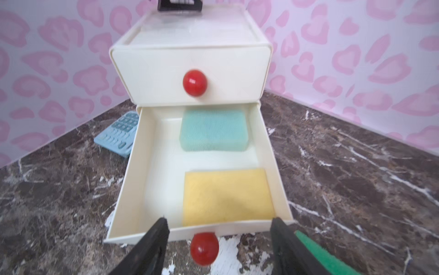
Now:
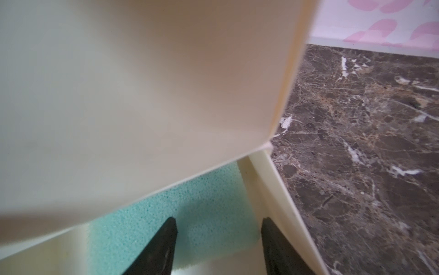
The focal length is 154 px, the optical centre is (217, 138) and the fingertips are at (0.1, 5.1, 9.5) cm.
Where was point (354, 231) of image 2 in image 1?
[295, 182]
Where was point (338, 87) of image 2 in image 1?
[301, 122]
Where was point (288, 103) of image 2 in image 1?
[274, 122]
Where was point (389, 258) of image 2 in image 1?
[308, 195]
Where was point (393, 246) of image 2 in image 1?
[312, 191]
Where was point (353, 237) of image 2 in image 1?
[294, 184]
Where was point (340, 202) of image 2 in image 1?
[290, 169]
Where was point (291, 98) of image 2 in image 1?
[276, 121]
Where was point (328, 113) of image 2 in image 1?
[294, 132]
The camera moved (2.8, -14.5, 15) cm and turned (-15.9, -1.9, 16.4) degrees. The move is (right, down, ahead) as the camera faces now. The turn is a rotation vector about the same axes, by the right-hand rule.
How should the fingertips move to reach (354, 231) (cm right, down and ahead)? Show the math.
Match in image 1: (295, 182)
Lens distortion: small
With the camera's turn undone = (295, 182) rotated by (15.9, 1.9, -16.4) degrees = (303, 115)
Parallax in y = 115 - 231 = -116 px
Pixels from centre = 115 - 138 = -23 px
Depth = (focal length · move down - pixels from centre · move ahead) / parallax = (154 · (-14.5) - (-23) · 15) / (-116) = (-2233 - (-345)) / (-116) = -1888 / (-116) = 16.3 cm
Right of the camera ≈ 14.6 cm
Down from the camera ≈ 9.2 cm
Offset = (right, down, depth) - fingertips = (14.6, 9.2, 16.3) - (0.1, 5.1, 9.5) = (14.5, 4.1, 6.8) cm
Between the fingers? no
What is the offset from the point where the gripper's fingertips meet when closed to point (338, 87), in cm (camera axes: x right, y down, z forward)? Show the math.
Match in image 1: (301, 122)
Lens distortion: small
With the camera's turn undone = (301, 122) rotated by (15.9, 1.9, -16.4) degrees = (301, 48)
Parallax in y = 48 - 87 = -39 px
Pixels from centre = 48 - 138 = -90 px
Depth = (focal length · move down - pixels from centre · move ahead) / parallax = (154 · (-14.5) - (-90) · 15) / (-39) = (-2233 - (-1350)) / (-39) = -883 / (-39) = 22.6 cm
Right of the camera ≈ 17.7 cm
Down from the camera ≈ -7.0 cm
Offset = (right, down, depth) - fingertips = (17.7, -7.0, 22.6) - (0.1, 5.1, 9.5) = (17.6, -12.1, 13.1) cm
Between the fingers? no
